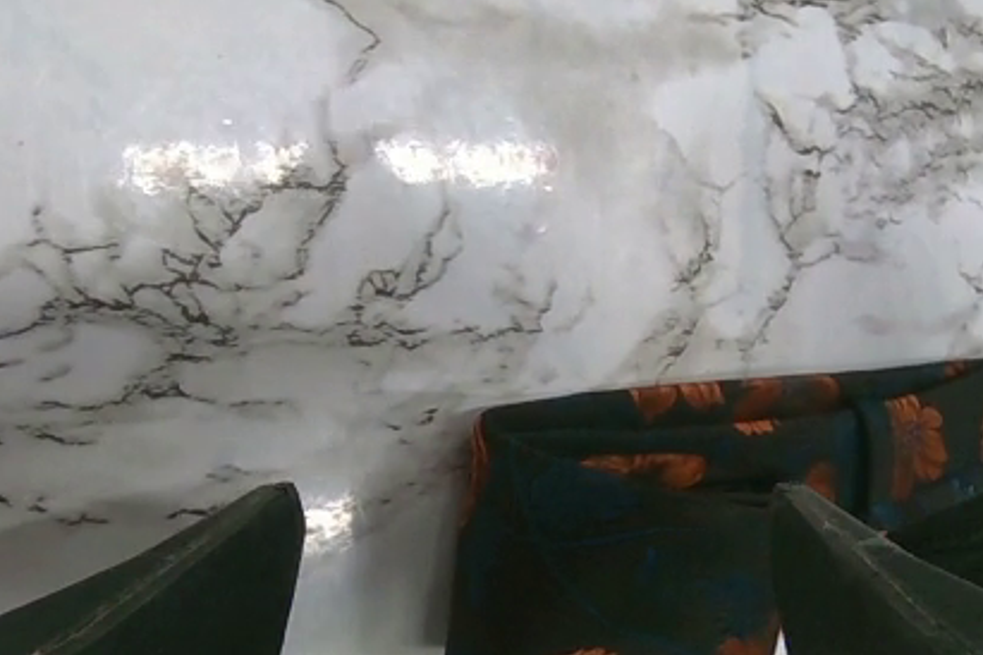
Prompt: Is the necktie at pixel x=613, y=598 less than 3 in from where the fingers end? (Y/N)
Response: Y

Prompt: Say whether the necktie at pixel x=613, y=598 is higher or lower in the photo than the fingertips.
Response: lower

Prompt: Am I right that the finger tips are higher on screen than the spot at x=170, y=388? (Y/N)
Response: N

